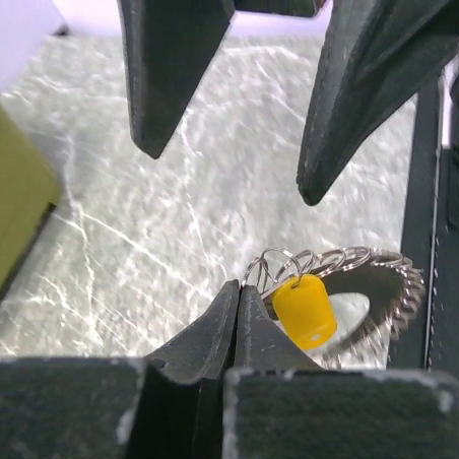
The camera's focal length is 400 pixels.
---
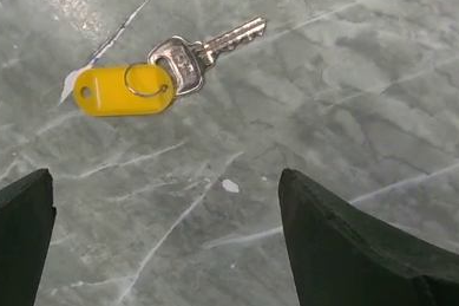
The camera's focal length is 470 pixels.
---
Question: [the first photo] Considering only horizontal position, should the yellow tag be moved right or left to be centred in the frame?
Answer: Left

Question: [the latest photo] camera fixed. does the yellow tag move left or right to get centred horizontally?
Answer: Right

